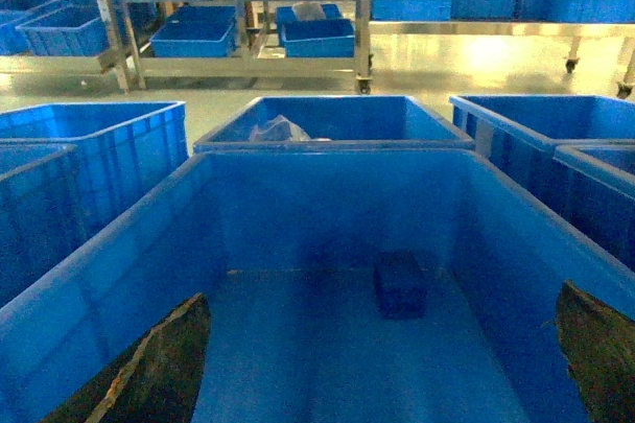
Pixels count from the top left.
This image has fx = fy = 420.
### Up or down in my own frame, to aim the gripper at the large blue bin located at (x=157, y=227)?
down

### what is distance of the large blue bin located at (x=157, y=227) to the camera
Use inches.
13.4 in

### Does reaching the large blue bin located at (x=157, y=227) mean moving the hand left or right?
left

